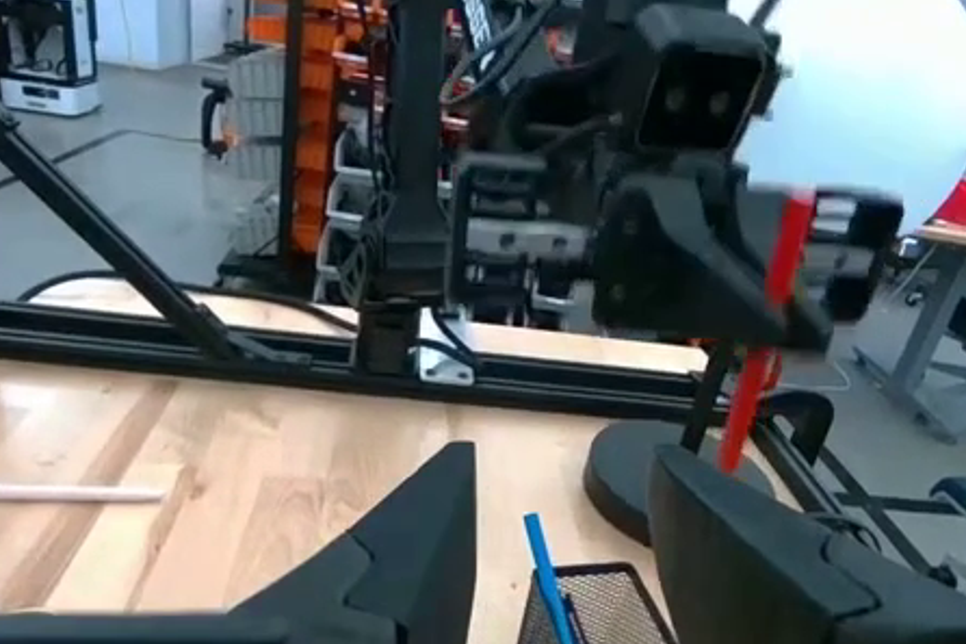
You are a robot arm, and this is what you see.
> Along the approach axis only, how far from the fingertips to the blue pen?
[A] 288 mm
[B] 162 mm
[B]
